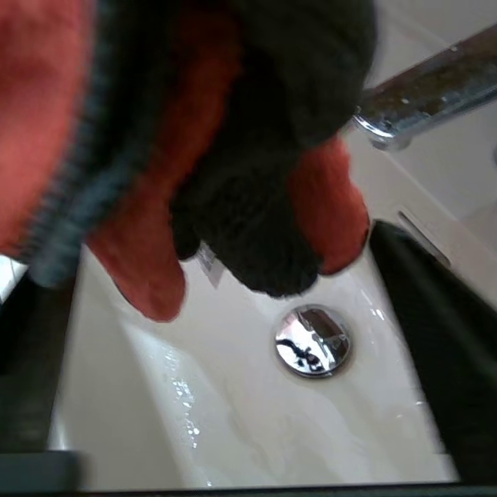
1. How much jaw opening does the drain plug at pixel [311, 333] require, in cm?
About 7.0 cm
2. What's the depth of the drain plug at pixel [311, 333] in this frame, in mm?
About 419 mm
